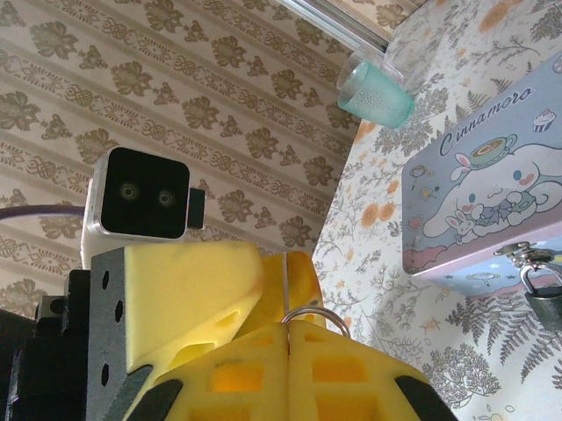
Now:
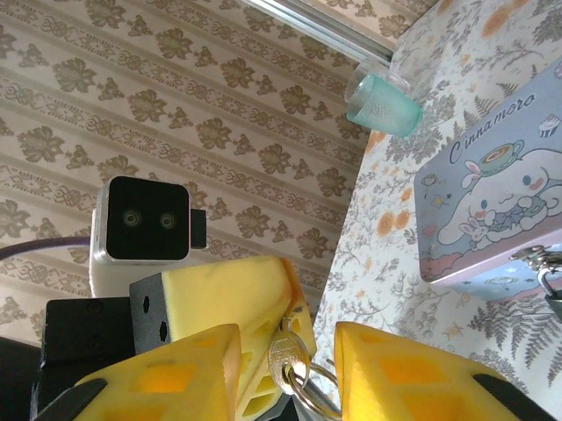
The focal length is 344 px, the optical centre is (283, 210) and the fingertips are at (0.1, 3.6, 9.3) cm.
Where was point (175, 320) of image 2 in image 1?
[132, 301]
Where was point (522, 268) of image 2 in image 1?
[505, 265]
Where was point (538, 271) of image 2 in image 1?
[521, 268]
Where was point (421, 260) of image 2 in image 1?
[404, 252]
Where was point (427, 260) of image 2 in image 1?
[410, 252]
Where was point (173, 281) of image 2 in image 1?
[135, 259]
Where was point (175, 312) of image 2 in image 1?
[133, 292]
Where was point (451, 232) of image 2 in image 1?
[437, 225]
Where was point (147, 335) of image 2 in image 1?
[102, 313]
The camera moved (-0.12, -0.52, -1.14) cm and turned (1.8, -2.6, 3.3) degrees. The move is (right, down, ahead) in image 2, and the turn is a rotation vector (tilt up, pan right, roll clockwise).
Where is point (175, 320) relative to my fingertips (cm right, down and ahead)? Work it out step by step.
Same point in image 1: (132, 301)
Lens distortion: small
With the camera's turn undone = (132, 301) rotated by (-1.8, 2.6, -3.3) degrees = (155, 319)
Parallax in x = 155 - 175 = -20 px
Pixels from centre = 155 - 283 = -128 px
Depth = (focal length * move right - pixels from centre * move ahead) / parallax = (344 * (-0.12) - (-128) * (-1.14)) / (-20) = (-41.28 - 145.92) / (-20) = -187.2 / (-20) = 9.4 cm
Right of the camera = (x - centre x) * depth / focal length = (175 - 283) * 9.4 / 344 = -3.0 cm
Down from the camera = (y - centre y) * depth / focal length = (320 - 210) * 9.4 / 344 = 3.0 cm
From the fingertips = (right, down, depth) - fingertips = (-3.0, 3.0, 9.4) - (0.1, 3.6, 9.3) = (-3.1, -0.6, 0.1) cm
Is that point where the fingertips would close? maybe
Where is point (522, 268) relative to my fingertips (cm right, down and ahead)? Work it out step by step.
Same point in image 1: (505, 265)
Lens distortion: small
With the camera's turn undone = (505, 265) rotated by (-1.8, 2.6, -3.3) degrees = (532, 264)
Parallax in x = 532 - 522 = 10 px
Pixels from centre = 532 - 283 = 249 px
Depth = (focal length * move right - pixels from centre * move ahead) / parallax = (344 * (-0.12) - 249 * (-1.14)) / 10 = (-41.28 - (-283.86)) / 10 = 242.58 / 10 = 24.3 cm
Right of the camera ≈ 17.2 cm
Down from the camera ≈ 4.2 cm
From the fingertips = (right, down, depth) - fingertips = (17.2, 4.2, 24.3) - (0.1, 3.6, 9.3) = (17.1, 0.6, 15.0) cm
Is that point where the fingertips would close? no
